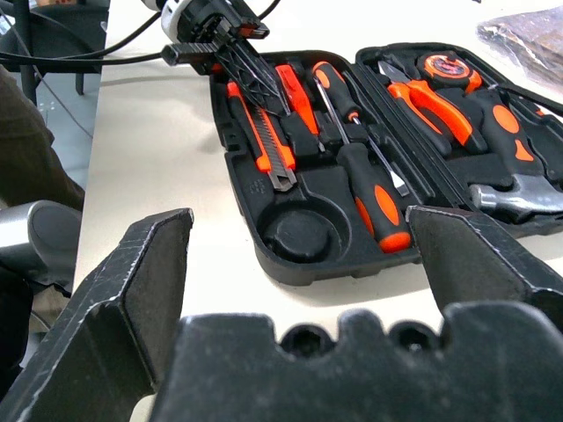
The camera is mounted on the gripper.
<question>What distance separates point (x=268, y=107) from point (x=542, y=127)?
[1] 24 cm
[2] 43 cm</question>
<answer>1</answer>
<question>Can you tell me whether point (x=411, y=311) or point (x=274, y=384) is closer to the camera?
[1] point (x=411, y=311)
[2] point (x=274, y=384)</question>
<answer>2</answer>
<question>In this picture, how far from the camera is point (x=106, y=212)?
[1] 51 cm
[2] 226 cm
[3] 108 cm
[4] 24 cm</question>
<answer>4</answer>
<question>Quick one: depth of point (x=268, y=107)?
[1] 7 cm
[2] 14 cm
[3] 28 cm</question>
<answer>3</answer>
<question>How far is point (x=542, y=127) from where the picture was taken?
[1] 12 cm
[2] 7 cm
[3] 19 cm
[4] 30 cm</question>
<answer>4</answer>
